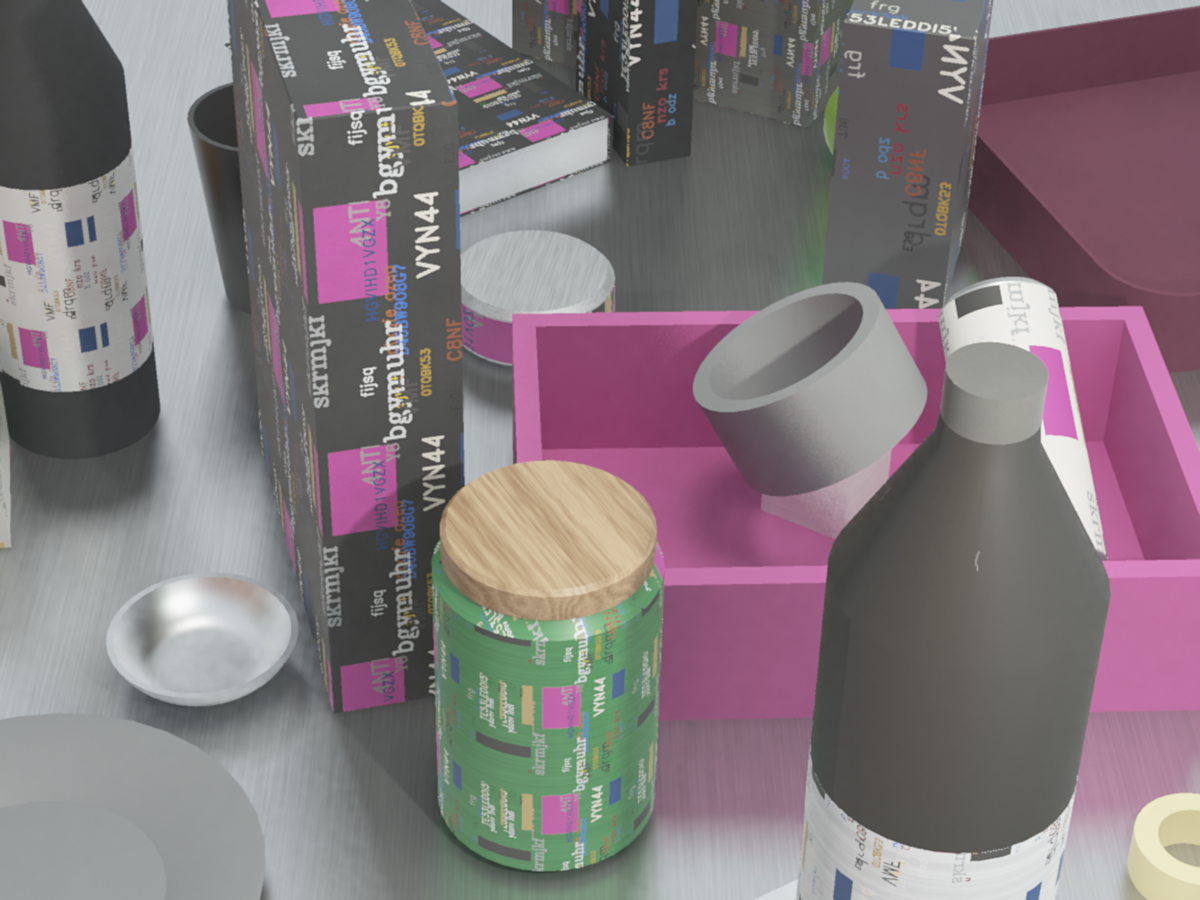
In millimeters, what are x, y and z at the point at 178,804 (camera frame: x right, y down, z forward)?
(-169, 142, 1002)

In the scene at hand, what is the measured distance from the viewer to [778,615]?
1030 mm

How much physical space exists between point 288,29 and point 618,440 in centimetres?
33.2

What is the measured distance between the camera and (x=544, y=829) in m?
0.969

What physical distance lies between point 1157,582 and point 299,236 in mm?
380

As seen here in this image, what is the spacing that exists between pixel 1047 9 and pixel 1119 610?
2.183ft

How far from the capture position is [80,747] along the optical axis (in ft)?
3.363

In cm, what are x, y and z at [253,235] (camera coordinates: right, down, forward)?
(-15.2, -9.4, 109.6)

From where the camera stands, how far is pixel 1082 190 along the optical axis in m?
1.413

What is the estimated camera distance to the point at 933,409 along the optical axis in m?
1.206

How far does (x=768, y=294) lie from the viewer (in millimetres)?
1327

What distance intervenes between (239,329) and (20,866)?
1.265 ft

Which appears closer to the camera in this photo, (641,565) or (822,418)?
(641,565)

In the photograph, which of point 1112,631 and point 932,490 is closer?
point 932,490

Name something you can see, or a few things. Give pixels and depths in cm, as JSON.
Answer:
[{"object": "can", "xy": [528, 285], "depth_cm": 126.6}, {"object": "bottle", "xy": [956, 660], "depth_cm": 74.3}]

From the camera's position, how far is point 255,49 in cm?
98.2

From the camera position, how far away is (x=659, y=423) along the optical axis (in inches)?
47.36

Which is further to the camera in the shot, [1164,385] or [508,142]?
[508,142]
